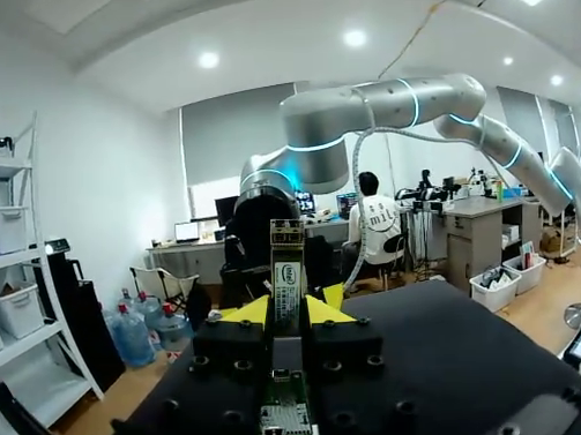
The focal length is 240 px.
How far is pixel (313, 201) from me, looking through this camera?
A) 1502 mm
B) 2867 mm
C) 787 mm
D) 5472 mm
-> B) 2867 mm
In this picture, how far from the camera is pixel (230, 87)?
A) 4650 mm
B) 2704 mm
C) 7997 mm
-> B) 2704 mm
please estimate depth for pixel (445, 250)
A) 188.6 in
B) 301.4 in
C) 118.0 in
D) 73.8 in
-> D) 73.8 in
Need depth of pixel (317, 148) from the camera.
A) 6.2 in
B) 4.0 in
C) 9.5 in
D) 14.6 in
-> D) 14.6 in
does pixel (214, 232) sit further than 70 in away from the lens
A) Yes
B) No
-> A) Yes
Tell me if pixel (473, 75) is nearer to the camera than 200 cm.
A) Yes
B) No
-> B) No
